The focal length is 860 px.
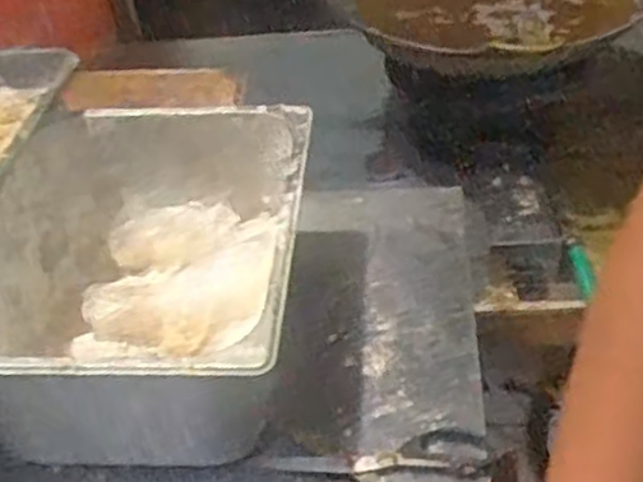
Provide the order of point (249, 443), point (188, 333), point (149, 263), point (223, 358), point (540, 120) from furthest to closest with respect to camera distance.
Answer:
point (540, 120), point (149, 263), point (188, 333), point (249, 443), point (223, 358)

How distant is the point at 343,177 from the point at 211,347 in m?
0.603

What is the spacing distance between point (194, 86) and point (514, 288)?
0.585m

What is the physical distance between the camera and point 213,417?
686 millimetres

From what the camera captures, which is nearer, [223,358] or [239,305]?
[223,358]

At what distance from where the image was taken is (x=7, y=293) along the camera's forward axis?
27.73 inches

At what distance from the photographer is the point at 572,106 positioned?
1208 mm

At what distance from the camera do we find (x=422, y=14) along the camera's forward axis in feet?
3.908

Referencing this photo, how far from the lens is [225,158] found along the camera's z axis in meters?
0.807

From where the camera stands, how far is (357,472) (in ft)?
2.097

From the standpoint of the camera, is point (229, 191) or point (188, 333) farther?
point (229, 191)

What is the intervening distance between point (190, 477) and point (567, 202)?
0.725 meters

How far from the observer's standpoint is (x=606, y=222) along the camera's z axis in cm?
116.9

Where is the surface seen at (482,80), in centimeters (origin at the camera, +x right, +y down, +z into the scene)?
(21.8, -21.7, 115.3)

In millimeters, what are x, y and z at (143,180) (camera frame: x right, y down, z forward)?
(-171, -58, 825)

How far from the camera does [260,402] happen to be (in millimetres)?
698

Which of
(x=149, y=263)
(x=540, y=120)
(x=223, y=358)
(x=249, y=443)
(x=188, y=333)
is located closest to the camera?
(x=223, y=358)

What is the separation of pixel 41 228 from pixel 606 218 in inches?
29.61

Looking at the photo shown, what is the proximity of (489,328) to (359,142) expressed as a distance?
0.408 metres

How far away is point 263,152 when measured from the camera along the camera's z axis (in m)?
0.799

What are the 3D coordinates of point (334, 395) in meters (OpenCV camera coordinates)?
(0.011, 0.128, 0.707)

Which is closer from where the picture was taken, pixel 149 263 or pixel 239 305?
pixel 239 305

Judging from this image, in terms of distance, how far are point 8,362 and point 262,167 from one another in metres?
0.327
